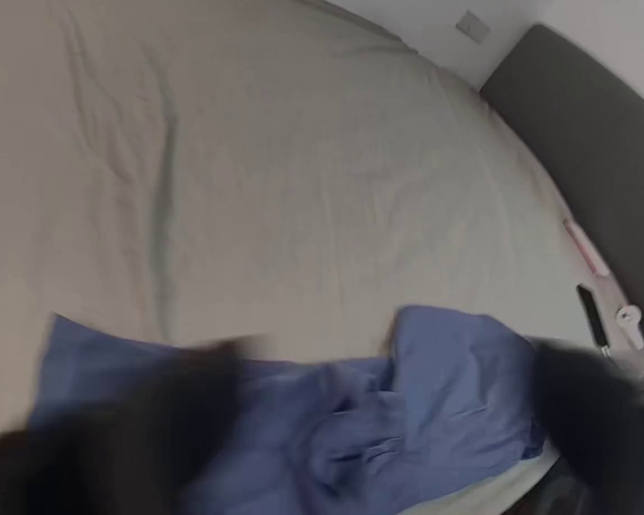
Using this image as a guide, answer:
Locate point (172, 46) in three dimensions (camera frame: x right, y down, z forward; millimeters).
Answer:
(-246, -299, 385)

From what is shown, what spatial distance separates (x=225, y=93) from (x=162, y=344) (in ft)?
1.082

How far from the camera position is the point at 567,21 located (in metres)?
0.855

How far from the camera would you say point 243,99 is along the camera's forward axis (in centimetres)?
39.4

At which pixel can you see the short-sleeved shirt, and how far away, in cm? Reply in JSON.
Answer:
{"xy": [342, 422], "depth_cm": 17.9}

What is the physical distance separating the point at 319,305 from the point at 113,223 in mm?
189

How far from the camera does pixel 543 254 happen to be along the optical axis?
573mm

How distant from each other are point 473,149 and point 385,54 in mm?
449

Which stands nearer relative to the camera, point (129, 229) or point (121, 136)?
point (129, 229)

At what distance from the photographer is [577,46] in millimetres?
795

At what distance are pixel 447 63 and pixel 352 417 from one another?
1572 mm

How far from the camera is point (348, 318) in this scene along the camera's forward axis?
291 millimetres

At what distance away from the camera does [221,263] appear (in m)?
0.264

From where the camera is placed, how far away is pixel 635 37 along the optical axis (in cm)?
58.4

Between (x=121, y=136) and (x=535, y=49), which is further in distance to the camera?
(x=535, y=49)

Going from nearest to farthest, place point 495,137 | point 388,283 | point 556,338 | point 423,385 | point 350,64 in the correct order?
point 423,385, point 388,283, point 556,338, point 350,64, point 495,137

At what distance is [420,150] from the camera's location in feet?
1.837

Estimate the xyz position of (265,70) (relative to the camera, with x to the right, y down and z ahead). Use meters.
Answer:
(-0.105, -0.301, 0.465)
